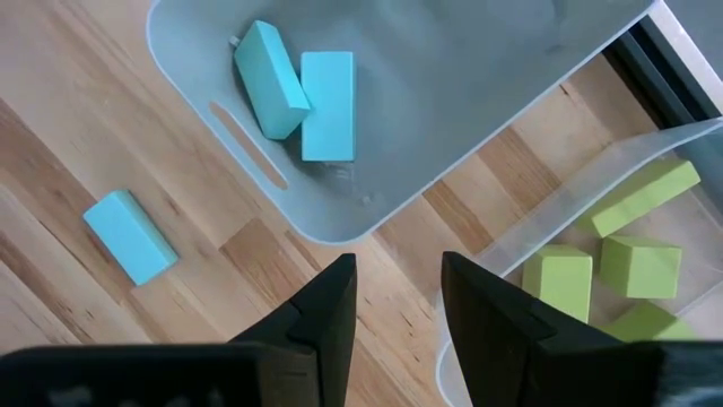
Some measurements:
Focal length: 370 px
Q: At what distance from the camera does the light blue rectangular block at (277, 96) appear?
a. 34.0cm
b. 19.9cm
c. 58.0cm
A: b
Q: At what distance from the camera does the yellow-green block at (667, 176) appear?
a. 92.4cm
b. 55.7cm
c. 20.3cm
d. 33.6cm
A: c
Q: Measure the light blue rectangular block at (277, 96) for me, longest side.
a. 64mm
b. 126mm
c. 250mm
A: a
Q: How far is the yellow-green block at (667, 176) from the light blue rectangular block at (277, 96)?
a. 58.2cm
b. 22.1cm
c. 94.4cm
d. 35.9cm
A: b
